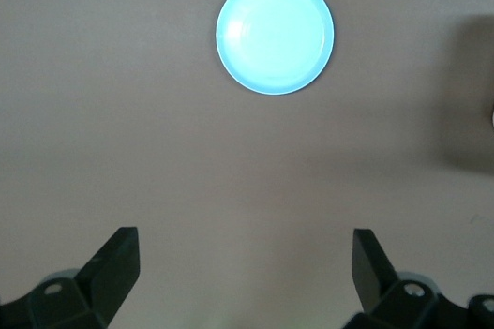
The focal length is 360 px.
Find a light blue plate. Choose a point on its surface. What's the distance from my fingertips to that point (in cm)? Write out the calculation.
Where the fingertips would meet: at (245, 249), depth ≈ 16.4 cm
Light blue plate: at (275, 32), depth ≈ 58.1 cm
Ahead = object depth − fingertip depth = 58.1 − 16.4 = 41.7 cm
Right of the fingertips ≈ 2.1 cm
Down from the fingertips ≈ -18.9 cm
Straight-line distance = √(ahead² + right² + down²) = √(41.7² + 2.1² + (-18.9)²) = 45.8 cm
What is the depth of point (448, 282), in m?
0.636
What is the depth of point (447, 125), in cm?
59.8
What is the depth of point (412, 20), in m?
0.577
